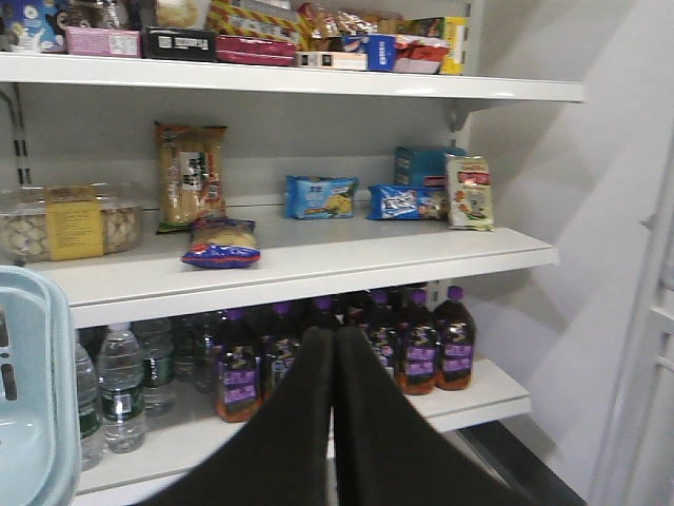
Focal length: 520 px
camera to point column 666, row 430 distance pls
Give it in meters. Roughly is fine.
approx. 0.98 m
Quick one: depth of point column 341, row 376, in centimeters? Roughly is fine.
approx. 9 cm
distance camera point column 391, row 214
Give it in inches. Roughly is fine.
approx. 43 in
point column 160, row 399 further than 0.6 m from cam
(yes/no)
yes
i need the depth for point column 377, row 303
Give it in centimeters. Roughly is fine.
approx. 102 cm
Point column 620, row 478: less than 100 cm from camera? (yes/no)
yes
